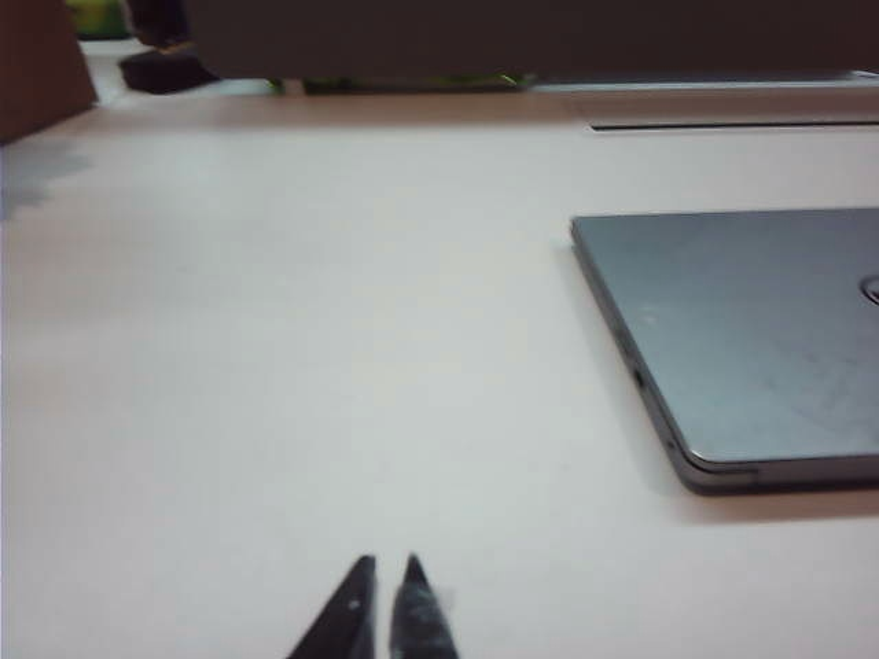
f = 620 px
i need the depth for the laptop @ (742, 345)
31.5 cm
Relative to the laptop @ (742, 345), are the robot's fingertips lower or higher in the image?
Lower
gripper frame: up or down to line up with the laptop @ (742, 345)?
Down
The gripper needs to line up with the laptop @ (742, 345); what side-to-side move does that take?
Right 15.4 cm
